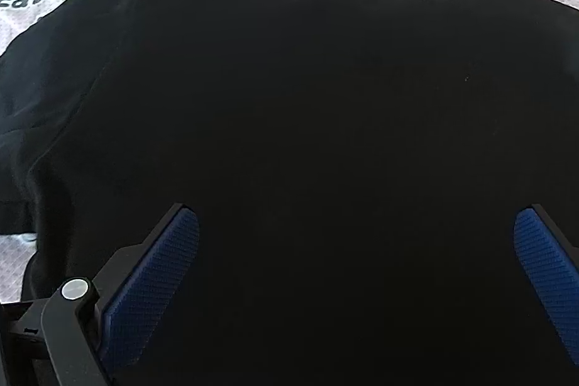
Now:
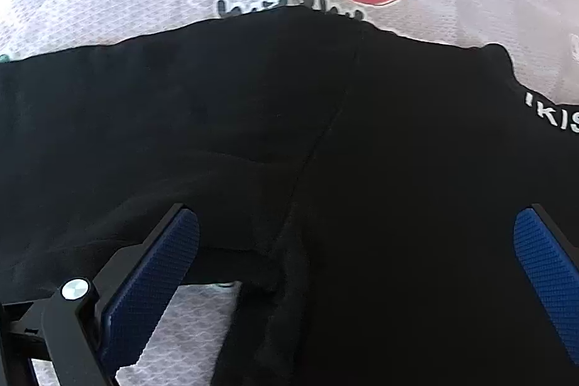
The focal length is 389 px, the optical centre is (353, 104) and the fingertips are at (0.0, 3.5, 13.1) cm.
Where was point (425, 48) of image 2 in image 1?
out of view
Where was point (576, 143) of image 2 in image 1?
[452, 6]
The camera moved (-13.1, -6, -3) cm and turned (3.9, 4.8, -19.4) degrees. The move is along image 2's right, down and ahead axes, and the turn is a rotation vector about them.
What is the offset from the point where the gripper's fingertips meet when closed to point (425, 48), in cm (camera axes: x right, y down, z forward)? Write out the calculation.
Match in image 1: out of view, so can't triangulate
Depth ≈ 26.7 cm
Right of the camera ≈ 5.1 cm
Down from the camera ≈ -3.9 cm
Offset = (right, down, depth) - fingertips = (5.1, -3.9, 26.7) - (0.0, 3.5, 13.1) = (5.1, -7.4, 13.6) cm
Would closing now pinch that exact spot? no
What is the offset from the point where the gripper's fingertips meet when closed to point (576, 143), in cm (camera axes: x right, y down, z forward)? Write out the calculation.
Match in image 1: (452, 6)
Lens distortion: too large to triangulate
Depth ≈ 28.9 cm
Right of the camera ≈ 18.9 cm
Down from the camera ≈ 3.4 cm
Offset = (right, down, depth) - fingertips = (18.9, 3.4, 28.9) - (0.0, 3.5, 13.1) = (18.9, -0.1, 15.8) cm
Would closing now pinch that exact spot? no
